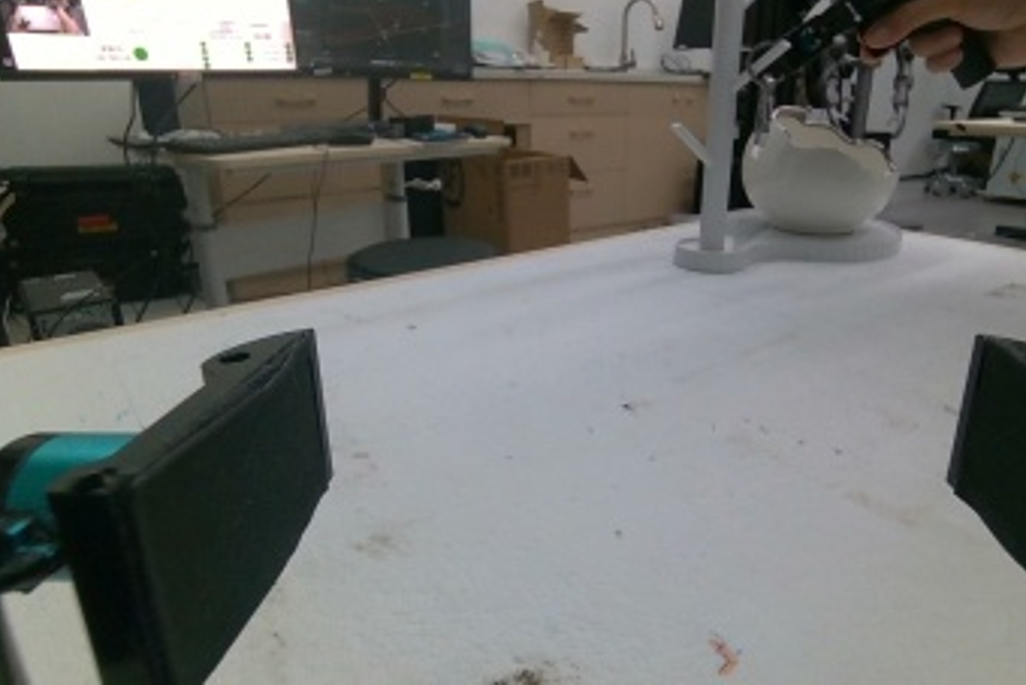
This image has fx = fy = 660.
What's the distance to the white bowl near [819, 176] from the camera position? Roughly 541mm
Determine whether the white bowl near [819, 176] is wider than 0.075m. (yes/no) Yes
